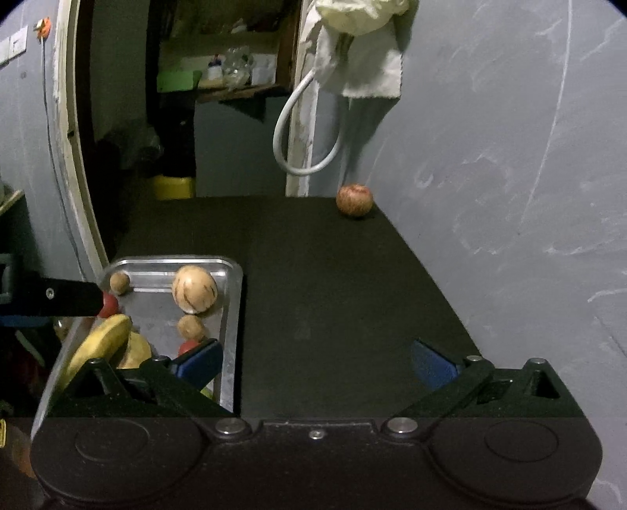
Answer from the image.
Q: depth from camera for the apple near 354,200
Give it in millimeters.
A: 514 mm
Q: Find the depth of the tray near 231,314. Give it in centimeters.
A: 31.0 cm
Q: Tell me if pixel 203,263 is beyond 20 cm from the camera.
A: yes
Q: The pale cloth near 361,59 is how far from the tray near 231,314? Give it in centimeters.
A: 52.6 cm
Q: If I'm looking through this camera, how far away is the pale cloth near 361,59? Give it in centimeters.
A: 46.8 cm
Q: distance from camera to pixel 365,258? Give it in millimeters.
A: 447 mm
